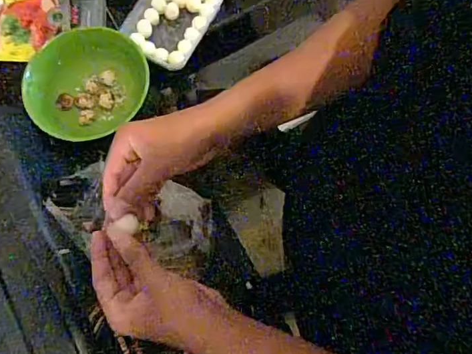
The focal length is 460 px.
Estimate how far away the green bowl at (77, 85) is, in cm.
67.4
